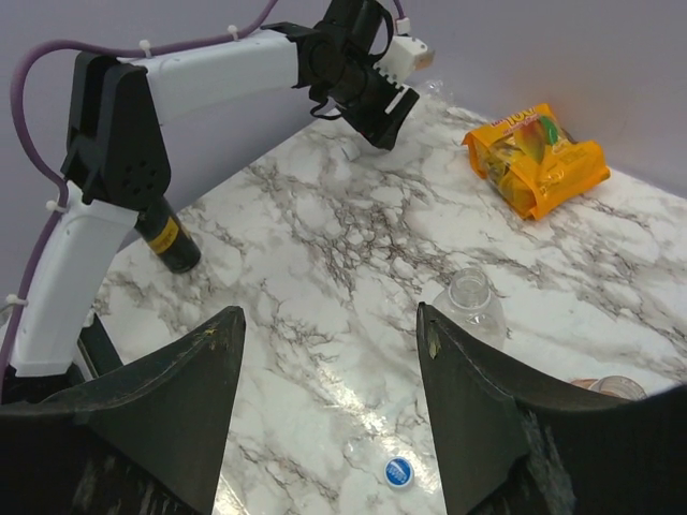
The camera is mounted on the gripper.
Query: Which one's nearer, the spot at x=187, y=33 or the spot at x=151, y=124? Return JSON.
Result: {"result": "spot at x=151, y=124"}
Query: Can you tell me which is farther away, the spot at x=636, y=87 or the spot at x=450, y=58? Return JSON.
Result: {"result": "spot at x=450, y=58"}
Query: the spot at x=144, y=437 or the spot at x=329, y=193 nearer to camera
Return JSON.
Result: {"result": "spot at x=144, y=437"}
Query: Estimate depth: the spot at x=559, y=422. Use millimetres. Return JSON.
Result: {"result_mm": 50}
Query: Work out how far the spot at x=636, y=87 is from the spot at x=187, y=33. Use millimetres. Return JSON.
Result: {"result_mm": 631}
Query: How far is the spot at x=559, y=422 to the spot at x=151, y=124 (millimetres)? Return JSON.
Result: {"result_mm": 404}
